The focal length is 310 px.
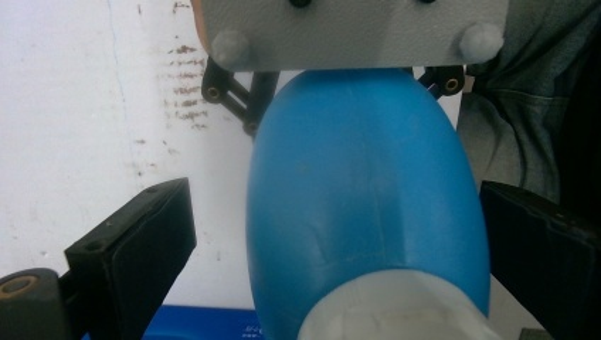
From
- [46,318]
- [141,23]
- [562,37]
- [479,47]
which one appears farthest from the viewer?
[562,37]

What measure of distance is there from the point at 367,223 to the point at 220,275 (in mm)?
299

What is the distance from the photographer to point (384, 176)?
0.209 feet

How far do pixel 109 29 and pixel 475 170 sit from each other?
0.421m

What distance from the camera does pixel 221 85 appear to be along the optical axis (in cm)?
12.1

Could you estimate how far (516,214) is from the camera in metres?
0.076

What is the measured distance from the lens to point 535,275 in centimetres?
7.2

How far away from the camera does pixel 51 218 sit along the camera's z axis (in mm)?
313

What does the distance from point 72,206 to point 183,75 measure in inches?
7.05

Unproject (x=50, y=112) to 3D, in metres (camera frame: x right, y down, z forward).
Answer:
(-0.231, -0.053, 0.281)

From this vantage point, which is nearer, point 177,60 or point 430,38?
point 430,38

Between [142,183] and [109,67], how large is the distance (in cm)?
10.8

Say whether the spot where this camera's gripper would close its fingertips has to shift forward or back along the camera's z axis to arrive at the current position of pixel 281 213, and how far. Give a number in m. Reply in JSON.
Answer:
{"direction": "back", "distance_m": 0.037}

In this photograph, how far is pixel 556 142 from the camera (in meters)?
0.352

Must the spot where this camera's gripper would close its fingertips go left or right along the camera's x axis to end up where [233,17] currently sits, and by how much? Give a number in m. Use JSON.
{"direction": "left", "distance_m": 0.026}

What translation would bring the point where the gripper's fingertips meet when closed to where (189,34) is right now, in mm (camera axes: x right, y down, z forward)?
(-104, -122, 144)

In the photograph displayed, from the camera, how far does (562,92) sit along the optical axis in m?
0.339

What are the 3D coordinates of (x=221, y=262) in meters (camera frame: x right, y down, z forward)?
(-0.082, 0.096, 0.320)

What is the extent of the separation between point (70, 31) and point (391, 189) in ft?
1.042

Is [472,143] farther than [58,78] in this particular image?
Yes

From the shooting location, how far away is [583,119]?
0.324m

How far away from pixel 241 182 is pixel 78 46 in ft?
0.600

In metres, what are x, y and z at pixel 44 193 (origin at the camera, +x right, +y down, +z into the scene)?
(-0.256, 0.023, 0.305)

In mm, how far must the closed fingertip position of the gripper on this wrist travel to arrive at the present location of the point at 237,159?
188

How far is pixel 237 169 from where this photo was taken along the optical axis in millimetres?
290

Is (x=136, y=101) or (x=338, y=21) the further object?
(x=136, y=101)

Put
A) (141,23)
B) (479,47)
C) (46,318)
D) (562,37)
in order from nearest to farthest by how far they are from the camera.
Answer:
(46,318) → (479,47) → (141,23) → (562,37)
